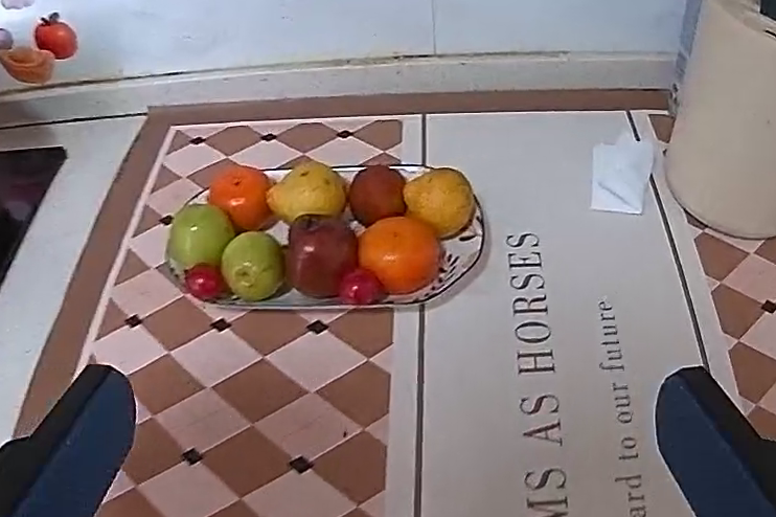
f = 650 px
When carrying the dark red apple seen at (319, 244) past obstacles, does the arm need more clearance than with the cream utensil holder seen at (766, 93)? Answer: no
When resizing the outline of the dark red apple to match the cream utensil holder seen at (766, 93), would a scale factor below 1 be an error? Answer: yes
As a diptych made by cutting this image in two, which panel shows the cream utensil holder seen at (766, 93), left or right? Answer: right
